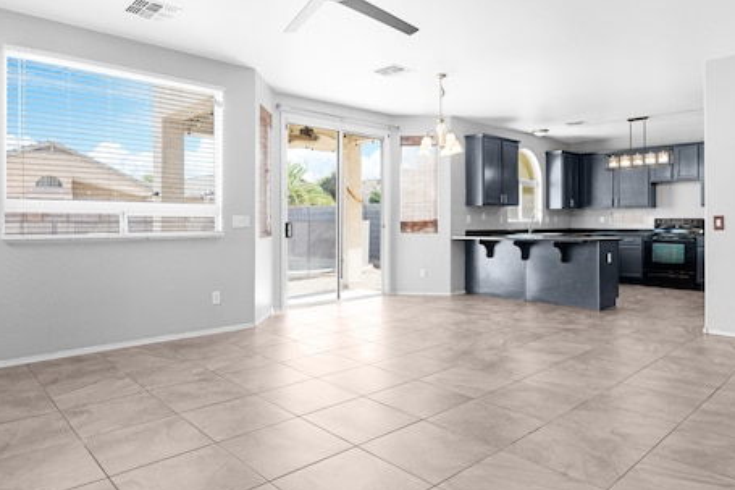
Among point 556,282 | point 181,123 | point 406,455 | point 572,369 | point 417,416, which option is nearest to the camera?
point 406,455

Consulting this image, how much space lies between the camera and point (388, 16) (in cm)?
287

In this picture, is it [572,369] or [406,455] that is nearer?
[406,455]

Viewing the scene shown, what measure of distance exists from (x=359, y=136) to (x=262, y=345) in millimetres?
3811

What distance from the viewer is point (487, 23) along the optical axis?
378cm

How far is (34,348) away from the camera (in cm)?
382

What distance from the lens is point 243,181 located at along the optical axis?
493 centimetres

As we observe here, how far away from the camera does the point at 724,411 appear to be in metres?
2.83

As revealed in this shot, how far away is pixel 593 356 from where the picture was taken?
395 cm

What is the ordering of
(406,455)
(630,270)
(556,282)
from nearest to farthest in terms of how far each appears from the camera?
1. (406,455)
2. (556,282)
3. (630,270)

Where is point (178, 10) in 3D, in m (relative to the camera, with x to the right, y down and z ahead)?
(-1.41, -1.76, 3.54)

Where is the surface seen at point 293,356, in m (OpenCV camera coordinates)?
(-0.60, 0.88, 4.00)

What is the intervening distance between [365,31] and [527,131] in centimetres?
552

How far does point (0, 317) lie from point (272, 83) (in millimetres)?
3375

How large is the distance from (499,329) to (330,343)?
1.75 metres

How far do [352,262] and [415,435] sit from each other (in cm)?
523

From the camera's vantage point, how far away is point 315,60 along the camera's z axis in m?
4.65

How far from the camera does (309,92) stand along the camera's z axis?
5.85m

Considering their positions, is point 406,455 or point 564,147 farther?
point 564,147

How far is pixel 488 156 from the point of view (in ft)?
24.3

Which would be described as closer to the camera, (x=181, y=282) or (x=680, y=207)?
(x=181, y=282)

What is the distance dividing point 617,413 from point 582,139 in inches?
308

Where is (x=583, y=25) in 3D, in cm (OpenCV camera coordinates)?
(174, -177, 381)
